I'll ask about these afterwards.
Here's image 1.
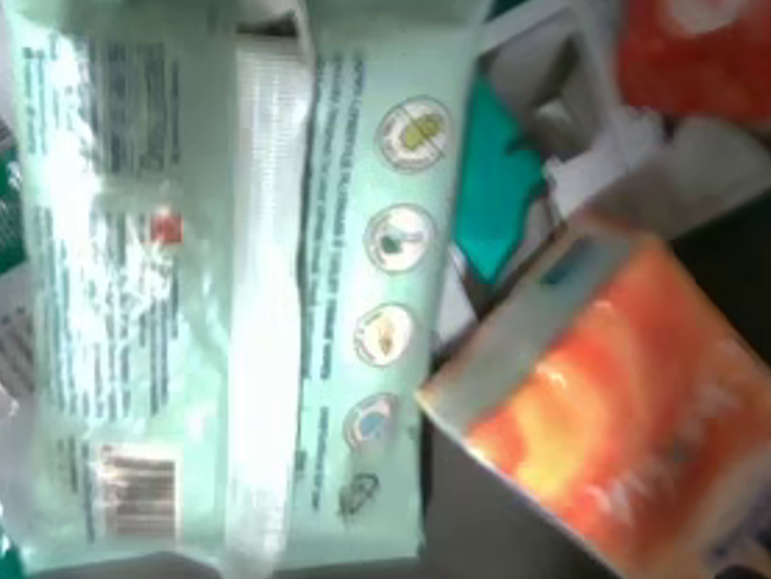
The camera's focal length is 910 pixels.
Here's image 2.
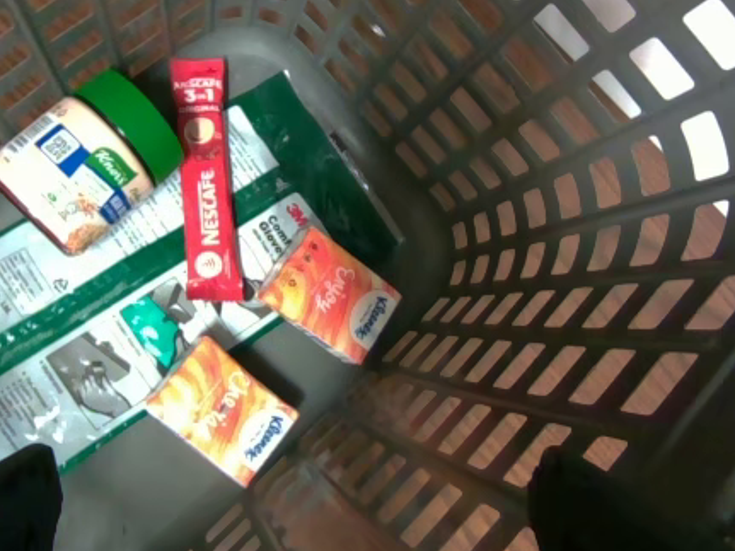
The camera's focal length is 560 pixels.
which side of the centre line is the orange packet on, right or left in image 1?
right
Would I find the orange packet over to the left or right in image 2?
left
